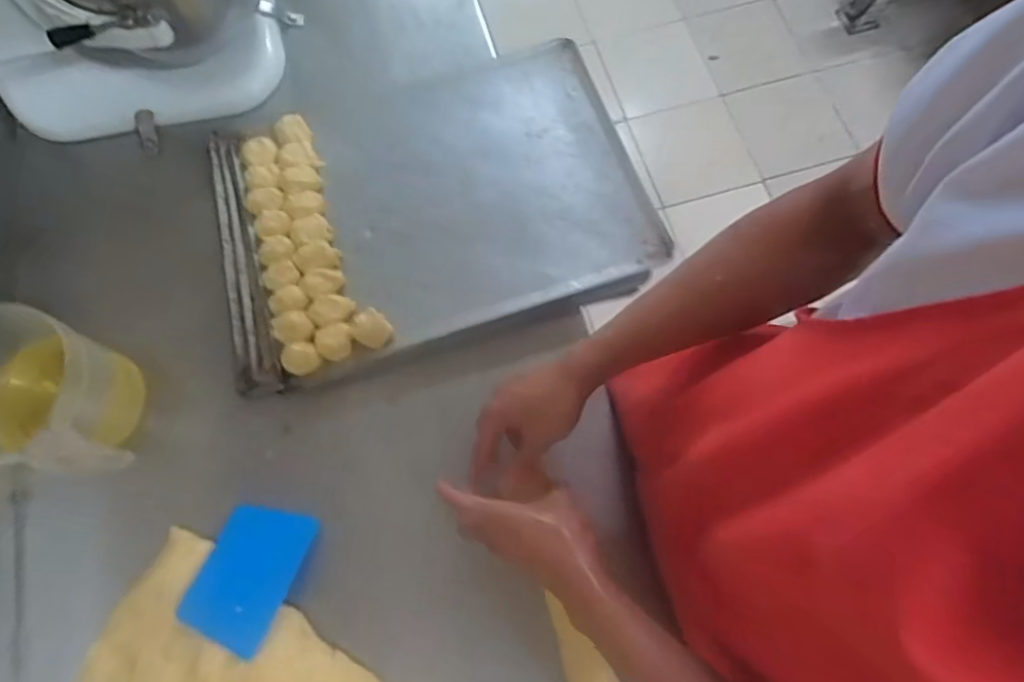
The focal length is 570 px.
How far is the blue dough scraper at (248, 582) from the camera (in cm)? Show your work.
Opposite edges: (291, 510), (219, 646)
Physical span ≈ 15.1 cm
Span in pixels = √((291 − 219)² + (646 − 510)²) = 154 px
Depth = focal length × physical span ÷ span in pixels = 570 × 15.1 ÷ 154 = 55.9 cm
